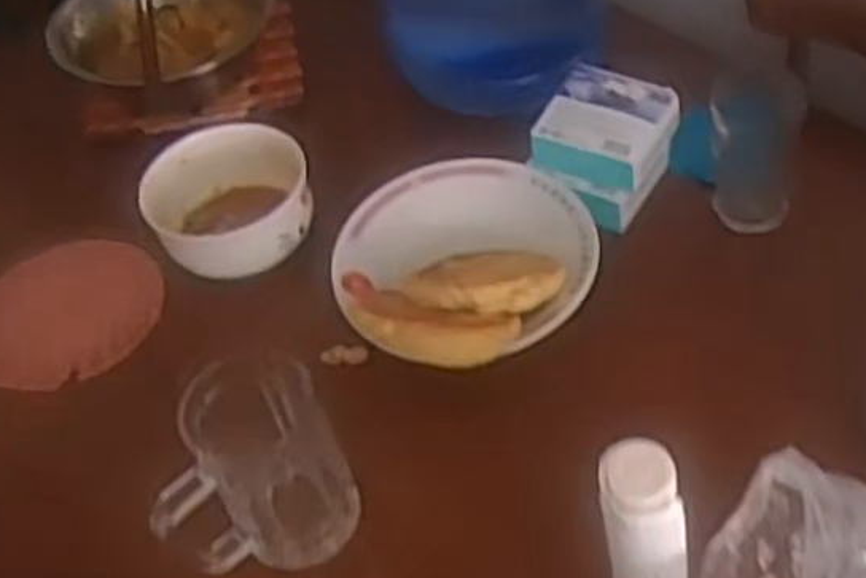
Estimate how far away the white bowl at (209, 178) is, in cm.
88.3
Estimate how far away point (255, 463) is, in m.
0.65
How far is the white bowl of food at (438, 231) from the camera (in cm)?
83.7
